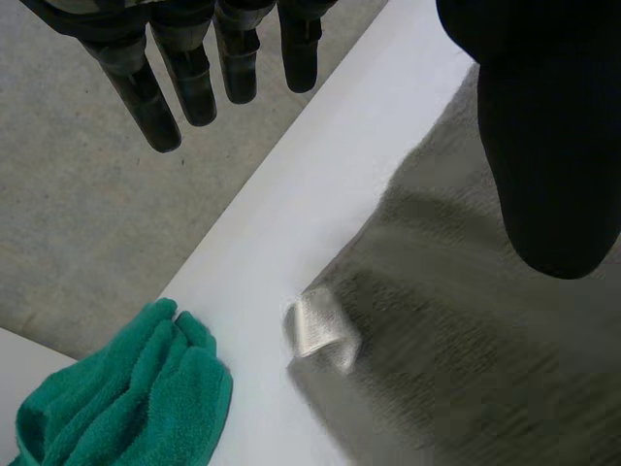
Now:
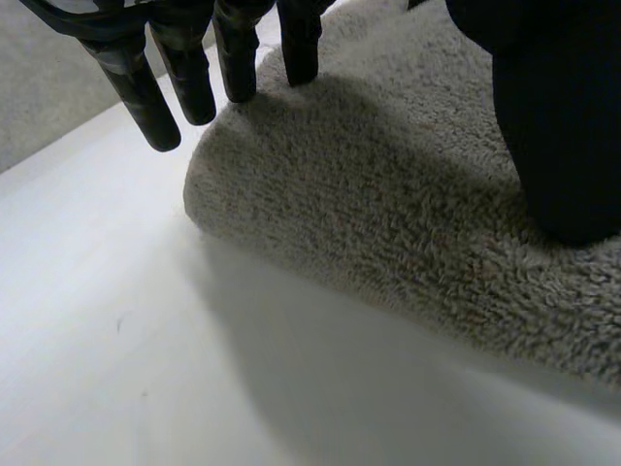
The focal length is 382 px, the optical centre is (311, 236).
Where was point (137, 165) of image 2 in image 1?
[372, 149]
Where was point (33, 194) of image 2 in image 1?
[272, 212]
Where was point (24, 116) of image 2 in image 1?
[227, 161]
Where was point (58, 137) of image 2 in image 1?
[253, 171]
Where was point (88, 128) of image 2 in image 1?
[279, 152]
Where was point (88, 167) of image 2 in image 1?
[314, 173]
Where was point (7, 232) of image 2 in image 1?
[274, 243]
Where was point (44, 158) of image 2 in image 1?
[254, 188]
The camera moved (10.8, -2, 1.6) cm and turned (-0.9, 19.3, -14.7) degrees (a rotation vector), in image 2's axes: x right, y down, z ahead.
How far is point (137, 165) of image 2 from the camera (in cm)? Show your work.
Match in image 1: (372, 149)
Lens distortion: small
Without the rotation = (372, 149) rotated by (0.9, -19.3, 14.7) degrees = (265, 145)
Disparity in x = 265 - 137 = 128 px
Pixels from centre = 265 - 311 = -46 px
Depth = (focal length * move right - pixels from centre * move ahead) / disparity = (382 * 10.8 - (-46) * 1.6) / 128 = (4125.6 - (-73.6)) / 128 = 4199.2 / 128 = 32.8 cm
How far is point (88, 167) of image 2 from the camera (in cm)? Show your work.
Match in image 1: (314, 173)
Lens distortion: small
Without the rotation = (314, 173) rotated by (0.9, -19.3, 14.7) degrees = (200, 149)
Disparity in x = 200 - 88 = 112 px
Pixels from centre = 200 - 311 = -111 px
Depth = (focal length * move right - pixels from centre * move ahead) / disparity = (382 * 10.8 - (-111) * 1.6) / 112 = (4125.6 - (-177.6)) / 112 = 4303.2 / 112 = 38.4 cm
